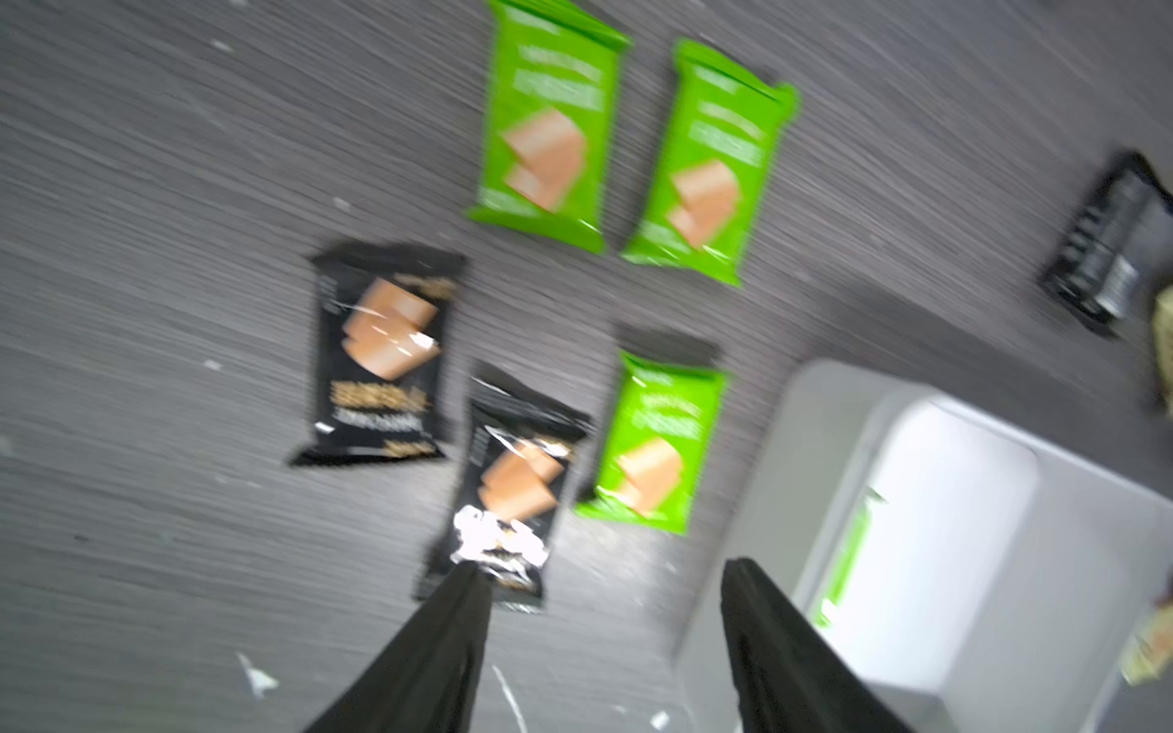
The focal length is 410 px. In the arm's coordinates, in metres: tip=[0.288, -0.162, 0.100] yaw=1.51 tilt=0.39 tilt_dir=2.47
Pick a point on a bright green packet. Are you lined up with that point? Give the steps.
Bright green packet: at (669, 398)
Spot straight below the gripper: (547, 456)
Error right in the image ≈ 0.052 m
Error up in the image ≈ 0.021 m
Image right, in the arm's axes = (cos(yaw), sin(yaw)) = (cos(1.51), sin(1.51)) = (0.061, 0.998)
Image up, in the arm's axes = (-sin(yaw), cos(yaw)) = (-0.998, 0.061)
Move = error right * image right + error up * image up = 0.052 * (0.061, 0.998) + 0.021 * (-0.998, 0.061) = (-0.018, 0.053) m
Goal = tip + move = (0.288, -0.162) + (-0.018, 0.053) = (0.270, -0.109) m
Length of the move = sqrt((-0.018)^2 + 0.053^2) = 0.056 m
Lined up (within 0.02 m)? 0.056 >= 0.02, so no
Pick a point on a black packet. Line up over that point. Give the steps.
Black packet: at (385, 286)
Spot straight below the gripper: (547, 456)
Error right in the image ≈ -0.056 m
Error up in the image ≈ 0.066 m
Image right, in the arm's axes = (cos(yaw), sin(yaw)) = (cos(1.51), sin(1.51)) = (0.061, 0.998)
Image up, in the arm's axes = (-sin(yaw), cos(yaw)) = (-0.998, 0.061)
Move = error right * image right + error up * image up = -0.056 * (0.061, 0.998) + 0.066 * (-0.998, 0.061) = (-0.069, -0.052) m
Goal = tip + move = (0.288, -0.162) + (-0.069, -0.052) = (0.219, -0.214) m
Length of the move = sqrt((-0.069)^2 + (-0.052)^2) = 0.086 m
Lined up already (within 0.02 m)? 0.086 >= 0.02, so no
